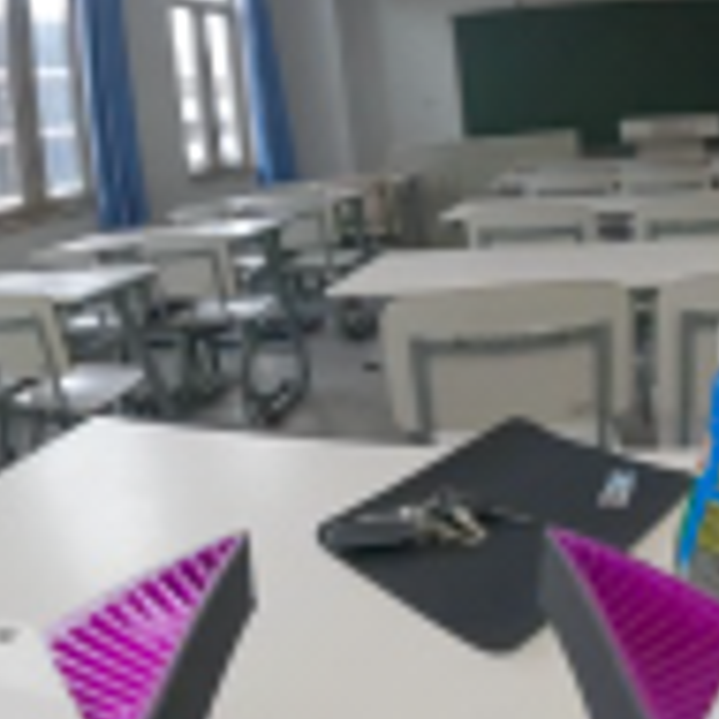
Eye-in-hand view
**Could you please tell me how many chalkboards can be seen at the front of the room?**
One

**Next: the spot at (283, 351) or the dark mat @ (510, 518), which is closer to the camera?**
dark mat @ (510, 518)

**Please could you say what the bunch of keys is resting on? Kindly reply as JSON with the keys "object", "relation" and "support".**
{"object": "bunch of keys", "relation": "on", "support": "dark mat"}

**Estimate how far the green chalkboard @ (692, 71) lies from the dark mat @ (510, 518) in the physical scene. Use m. A rough figure will do. Leave out the unit.**
5.9

**How far away from the viewer does the green chalkboard @ (692, 71) sit in m? A rough figure will do. Leave out the unit.**
4.9

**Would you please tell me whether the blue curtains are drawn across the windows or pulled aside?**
Pulled aside

